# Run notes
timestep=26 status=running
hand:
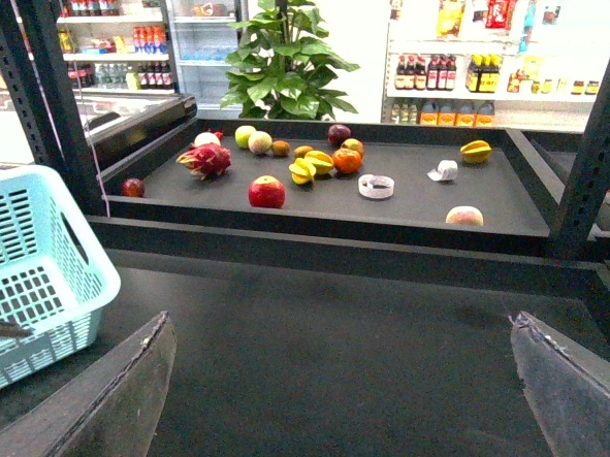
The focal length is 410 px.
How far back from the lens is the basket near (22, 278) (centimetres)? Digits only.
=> 72.1
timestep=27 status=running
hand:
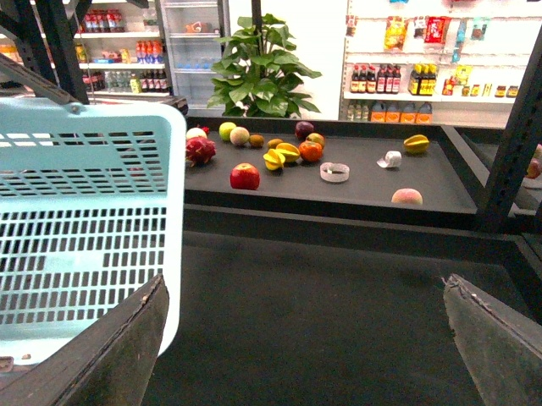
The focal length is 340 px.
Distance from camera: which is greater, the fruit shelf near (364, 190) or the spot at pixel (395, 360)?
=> fruit shelf near (364, 190)
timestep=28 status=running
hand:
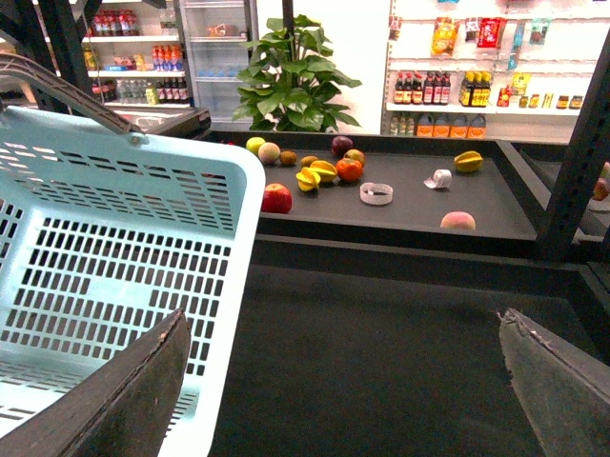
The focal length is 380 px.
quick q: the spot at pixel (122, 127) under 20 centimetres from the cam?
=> No.
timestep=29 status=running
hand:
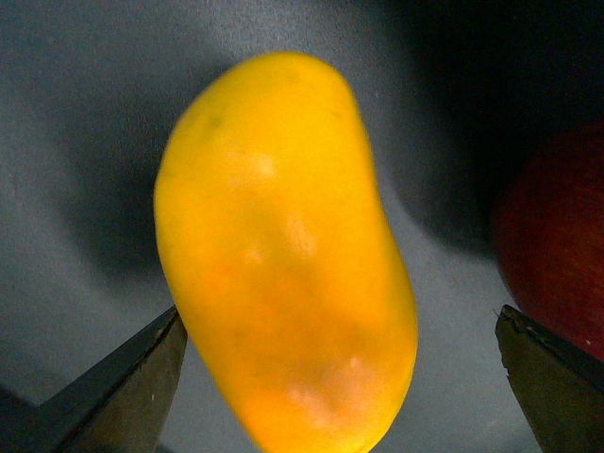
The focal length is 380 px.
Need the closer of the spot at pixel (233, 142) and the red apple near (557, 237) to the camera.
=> spot at pixel (233, 142)
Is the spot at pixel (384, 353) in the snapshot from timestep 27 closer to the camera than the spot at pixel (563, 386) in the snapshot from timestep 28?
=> No.
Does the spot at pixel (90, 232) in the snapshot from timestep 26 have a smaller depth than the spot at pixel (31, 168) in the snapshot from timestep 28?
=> No.
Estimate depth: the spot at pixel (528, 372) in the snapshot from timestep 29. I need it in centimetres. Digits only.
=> 9.1
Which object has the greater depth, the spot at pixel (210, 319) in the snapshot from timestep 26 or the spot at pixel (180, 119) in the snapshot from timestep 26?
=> spot at pixel (180, 119) in the snapshot from timestep 26
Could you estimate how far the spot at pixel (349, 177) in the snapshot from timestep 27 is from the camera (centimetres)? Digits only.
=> 116.7
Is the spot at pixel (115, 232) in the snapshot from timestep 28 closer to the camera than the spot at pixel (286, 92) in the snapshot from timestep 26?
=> Yes.
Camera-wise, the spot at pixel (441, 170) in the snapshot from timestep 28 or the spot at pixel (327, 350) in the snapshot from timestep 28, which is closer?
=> spot at pixel (327, 350) in the snapshot from timestep 28
